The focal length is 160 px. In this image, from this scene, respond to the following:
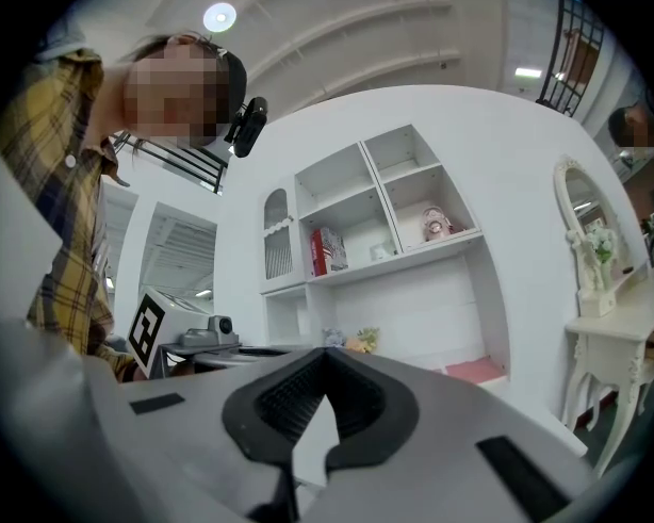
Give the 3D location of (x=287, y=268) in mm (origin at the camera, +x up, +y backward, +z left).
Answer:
(-34, -734, 186)

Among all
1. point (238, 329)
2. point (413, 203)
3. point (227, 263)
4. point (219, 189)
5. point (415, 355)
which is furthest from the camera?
point (219, 189)

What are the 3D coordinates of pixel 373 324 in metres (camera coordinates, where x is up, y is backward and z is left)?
(-0.309, -0.742, -0.228)

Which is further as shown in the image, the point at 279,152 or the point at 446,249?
the point at 279,152

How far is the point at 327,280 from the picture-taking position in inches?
27.88

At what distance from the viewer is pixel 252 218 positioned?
4.594ft

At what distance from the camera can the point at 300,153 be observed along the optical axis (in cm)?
126.5

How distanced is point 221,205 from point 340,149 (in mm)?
1863

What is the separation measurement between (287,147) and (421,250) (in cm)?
159.4

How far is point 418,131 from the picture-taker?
0.563 meters

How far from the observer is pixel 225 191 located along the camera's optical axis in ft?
6.232

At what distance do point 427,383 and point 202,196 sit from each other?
2457mm

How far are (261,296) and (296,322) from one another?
0.275 meters

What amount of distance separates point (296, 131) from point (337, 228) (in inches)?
51.66

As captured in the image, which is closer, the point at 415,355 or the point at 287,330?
the point at 415,355

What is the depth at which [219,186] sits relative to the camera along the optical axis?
2.101 m

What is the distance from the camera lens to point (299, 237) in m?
0.730

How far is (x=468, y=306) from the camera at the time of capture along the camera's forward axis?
554 mm

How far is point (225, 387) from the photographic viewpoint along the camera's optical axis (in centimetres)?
5.3

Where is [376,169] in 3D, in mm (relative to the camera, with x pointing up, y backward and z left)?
(398, -627, -212)

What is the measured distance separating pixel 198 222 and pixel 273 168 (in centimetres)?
116.4

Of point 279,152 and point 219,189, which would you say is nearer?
point 279,152

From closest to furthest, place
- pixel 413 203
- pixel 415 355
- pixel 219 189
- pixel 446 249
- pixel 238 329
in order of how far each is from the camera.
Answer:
pixel 446 249
pixel 415 355
pixel 413 203
pixel 238 329
pixel 219 189
